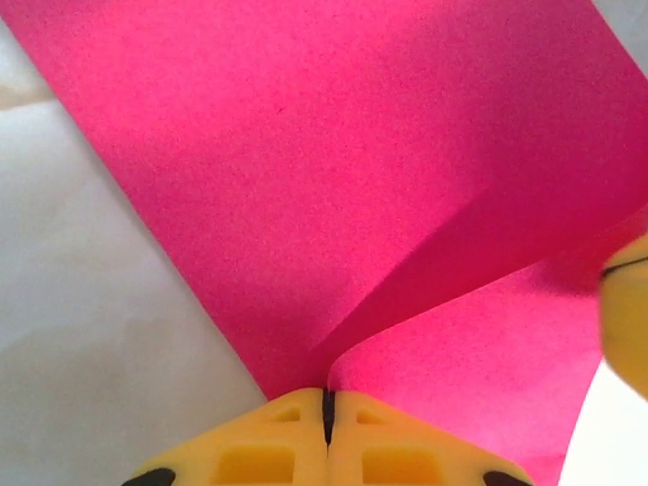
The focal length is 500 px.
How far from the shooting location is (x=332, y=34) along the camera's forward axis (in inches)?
3.43

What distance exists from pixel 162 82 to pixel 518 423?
99 millimetres

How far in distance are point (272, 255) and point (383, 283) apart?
0.022 m

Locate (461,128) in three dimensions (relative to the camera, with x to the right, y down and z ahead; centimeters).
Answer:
(2.7, -2.2, 9.7)

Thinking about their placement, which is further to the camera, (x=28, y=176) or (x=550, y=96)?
(x=550, y=96)

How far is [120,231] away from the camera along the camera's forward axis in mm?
81

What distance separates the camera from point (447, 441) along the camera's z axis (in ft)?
0.237

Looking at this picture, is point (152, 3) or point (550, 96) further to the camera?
point (550, 96)

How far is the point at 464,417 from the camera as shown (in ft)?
0.341

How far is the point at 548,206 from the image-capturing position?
0.104 metres

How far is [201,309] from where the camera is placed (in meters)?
0.087

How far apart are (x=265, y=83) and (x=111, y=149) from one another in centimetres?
2.8

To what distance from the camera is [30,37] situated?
2.92 inches

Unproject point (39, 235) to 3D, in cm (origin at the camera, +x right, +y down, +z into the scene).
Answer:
(-4.5, -0.1, 7.8)

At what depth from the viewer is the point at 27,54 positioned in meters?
0.074

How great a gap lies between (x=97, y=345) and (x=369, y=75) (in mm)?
66

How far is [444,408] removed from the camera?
0.102m

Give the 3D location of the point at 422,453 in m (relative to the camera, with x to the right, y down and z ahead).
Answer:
(0.014, 0.030, 0.071)

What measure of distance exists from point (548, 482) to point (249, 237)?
0.294 ft

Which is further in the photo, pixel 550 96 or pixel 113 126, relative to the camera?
pixel 550 96
